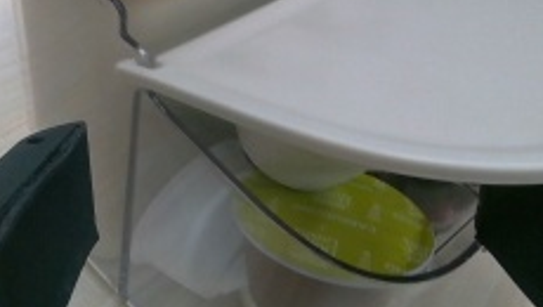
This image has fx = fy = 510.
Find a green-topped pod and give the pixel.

<336, 225>

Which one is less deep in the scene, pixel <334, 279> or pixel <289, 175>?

Going with pixel <334, 279>.

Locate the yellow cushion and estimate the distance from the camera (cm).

There isn't a yellow cushion in this view.

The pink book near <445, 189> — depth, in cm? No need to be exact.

This image doesn't seem to have a pink book in it.

